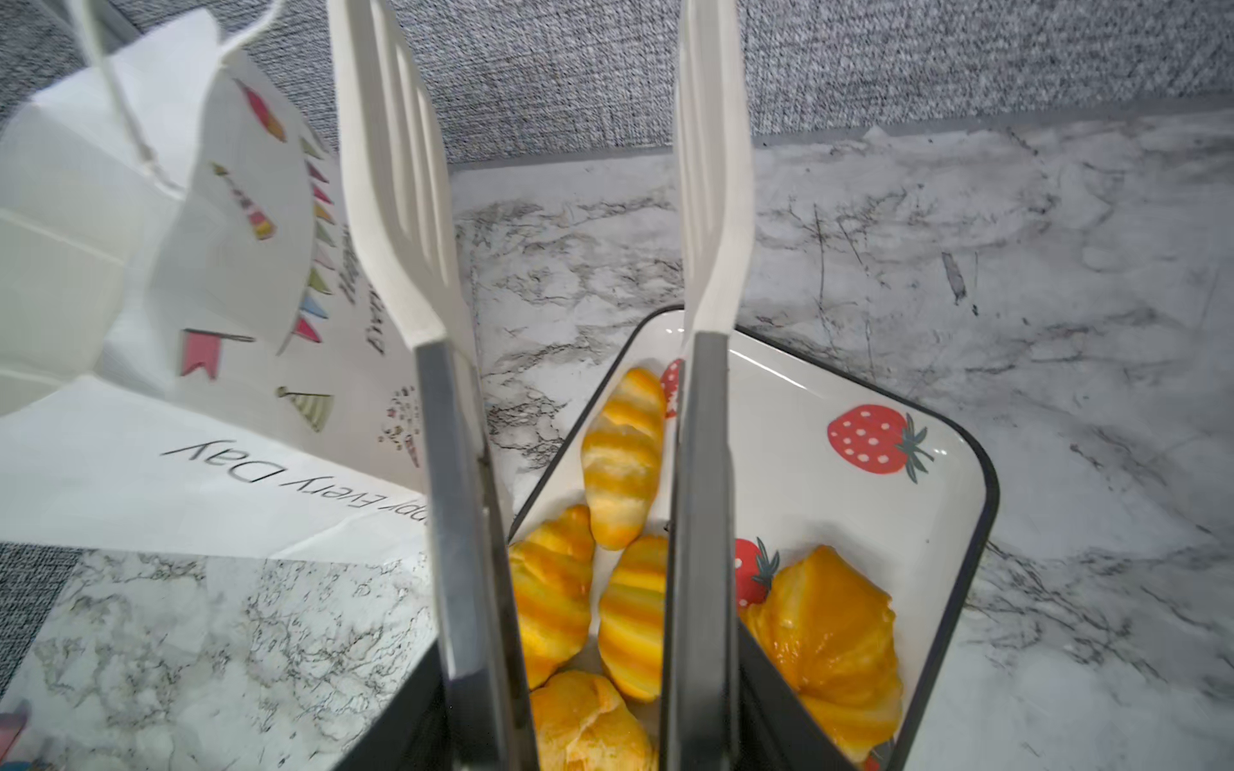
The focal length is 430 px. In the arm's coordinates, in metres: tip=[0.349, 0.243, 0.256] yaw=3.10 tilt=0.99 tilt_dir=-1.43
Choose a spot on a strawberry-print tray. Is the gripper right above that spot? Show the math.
Strawberry-print tray: at (868, 521)
Going straight down, the gripper lands at: (682, 618)
Offset right in the picture ~ 0.130 m
Offset up in the picture ~ 0.052 m
Picture right, in the arm's axes = (cos(yaw), sin(yaw)) = (cos(3.10), sin(3.10)) = (-0.999, 0.042)
Picture up, in the arm's axes = (-sin(yaw), cos(yaw)) = (-0.042, -0.999)
Move = offset right * picture right + offset up * picture up = 0.130 * (-0.999, 0.042) + 0.052 * (-0.042, -0.999) = (-0.132, -0.046) m
New position = tip + move = (0.349, 0.243) + (-0.132, -0.046) = (0.217, 0.197) m
Length of the move = sqrt((-0.132)**2 + (-0.046)**2) = 0.140 m
Lined up (within 0.02 m)? 0.140 >= 0.02, so no
